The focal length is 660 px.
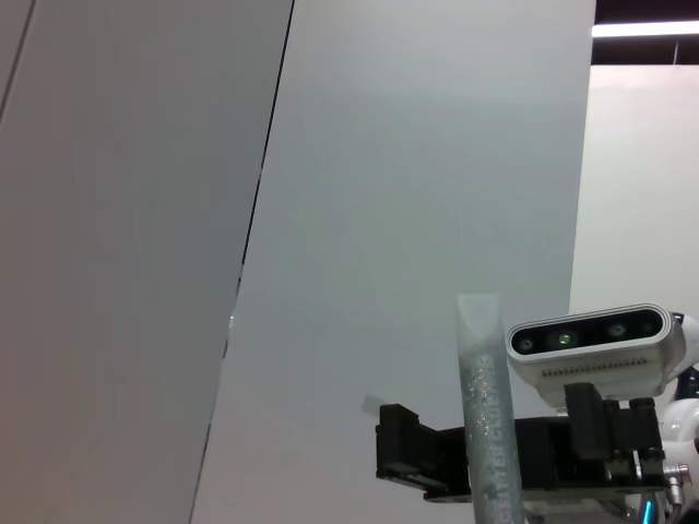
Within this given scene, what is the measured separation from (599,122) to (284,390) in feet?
6.87

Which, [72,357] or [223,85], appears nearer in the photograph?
[72,357]

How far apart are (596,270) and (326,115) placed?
5.692ft

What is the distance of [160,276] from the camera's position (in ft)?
2.24

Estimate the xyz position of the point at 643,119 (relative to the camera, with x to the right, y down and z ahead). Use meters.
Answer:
(1.103, -0.533, 2.458)

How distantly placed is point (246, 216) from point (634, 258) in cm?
186.1

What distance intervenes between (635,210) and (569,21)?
5.581 feet

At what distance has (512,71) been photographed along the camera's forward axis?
33.26 inches

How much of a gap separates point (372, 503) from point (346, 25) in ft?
2.02

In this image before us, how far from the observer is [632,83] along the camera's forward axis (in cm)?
250.6

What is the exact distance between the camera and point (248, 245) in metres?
0.85

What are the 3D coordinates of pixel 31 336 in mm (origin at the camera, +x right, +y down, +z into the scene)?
(-244, 56, 526)

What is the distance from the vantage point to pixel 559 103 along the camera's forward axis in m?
0.82

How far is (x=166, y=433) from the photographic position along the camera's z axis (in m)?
0.72

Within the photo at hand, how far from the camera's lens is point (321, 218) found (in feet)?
2.77

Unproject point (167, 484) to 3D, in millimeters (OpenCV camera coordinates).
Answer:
(-189, 238, 726)

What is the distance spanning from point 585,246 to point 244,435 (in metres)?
1.88

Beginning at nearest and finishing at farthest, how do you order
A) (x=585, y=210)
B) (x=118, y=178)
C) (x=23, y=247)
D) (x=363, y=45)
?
(x=23, y=247)
(x=118, y=178)
(x=363, y=45)
(x=585, y=210)

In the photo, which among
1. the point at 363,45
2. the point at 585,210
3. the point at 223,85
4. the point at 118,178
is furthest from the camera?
the point at 585,210

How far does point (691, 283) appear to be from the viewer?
89.23 inches

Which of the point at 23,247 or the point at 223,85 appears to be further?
the point at 223,85

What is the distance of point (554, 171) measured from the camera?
31.46 inches

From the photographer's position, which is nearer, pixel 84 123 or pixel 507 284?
pixel 84 123
